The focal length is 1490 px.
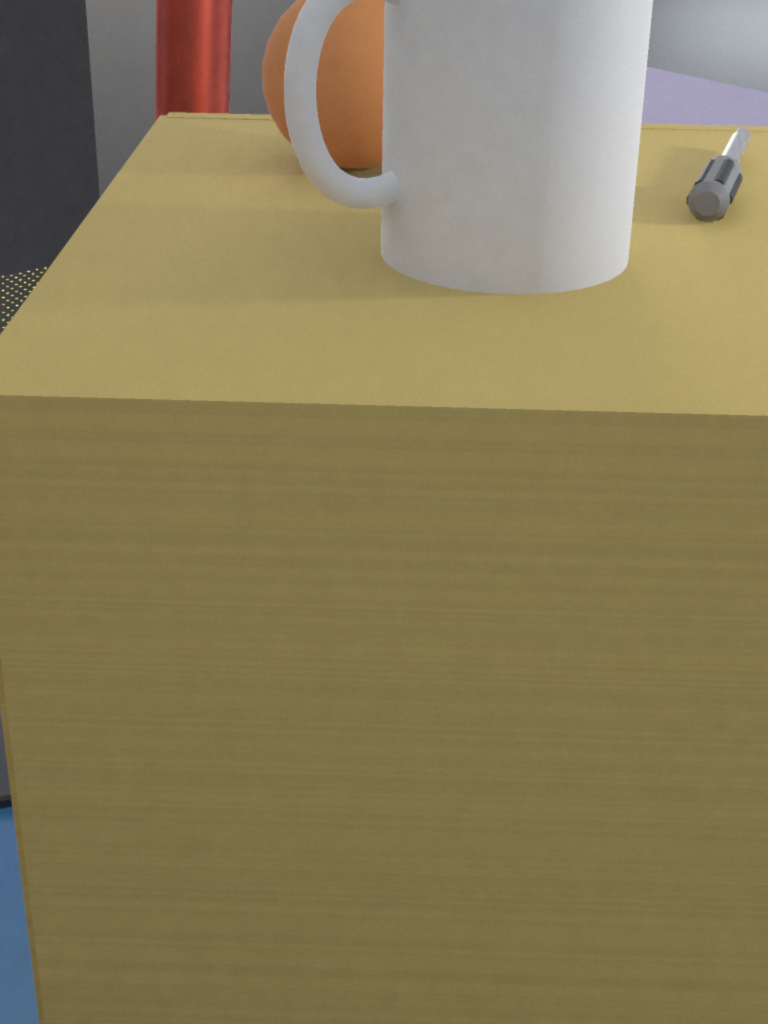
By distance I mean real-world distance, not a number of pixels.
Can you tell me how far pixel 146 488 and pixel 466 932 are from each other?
0.184 m

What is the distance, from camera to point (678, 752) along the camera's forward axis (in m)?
0.446

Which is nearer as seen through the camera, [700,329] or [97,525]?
[97,525]

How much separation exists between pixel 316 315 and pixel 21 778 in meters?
0.169

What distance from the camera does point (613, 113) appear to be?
465mm

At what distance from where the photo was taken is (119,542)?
419mm

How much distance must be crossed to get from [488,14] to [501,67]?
16mm

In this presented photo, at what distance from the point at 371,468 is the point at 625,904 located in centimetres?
17.2

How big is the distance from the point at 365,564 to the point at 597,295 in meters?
0.128

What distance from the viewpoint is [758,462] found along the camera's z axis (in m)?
0.401

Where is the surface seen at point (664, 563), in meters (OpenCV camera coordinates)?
(0.078, 0.014, 0.417)

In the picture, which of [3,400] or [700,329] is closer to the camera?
[3,400]

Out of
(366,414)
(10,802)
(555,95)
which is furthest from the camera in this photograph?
(10,802)

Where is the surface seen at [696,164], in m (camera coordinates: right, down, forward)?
(0.133, -0.148, 0.633)

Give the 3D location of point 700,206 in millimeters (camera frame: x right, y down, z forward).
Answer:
(117, -113, 550)

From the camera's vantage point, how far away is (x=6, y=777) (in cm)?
86.1

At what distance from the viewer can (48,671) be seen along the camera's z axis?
43.9 centimetres

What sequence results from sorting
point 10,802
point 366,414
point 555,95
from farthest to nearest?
point 10,802 → point 555,95 → point 366,414

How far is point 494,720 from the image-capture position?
1.452 feet

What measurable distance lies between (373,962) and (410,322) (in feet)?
0.684

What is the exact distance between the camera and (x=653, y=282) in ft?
1.617

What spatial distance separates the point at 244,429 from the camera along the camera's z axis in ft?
1.317

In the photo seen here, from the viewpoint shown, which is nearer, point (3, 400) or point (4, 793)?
point (3, 400)
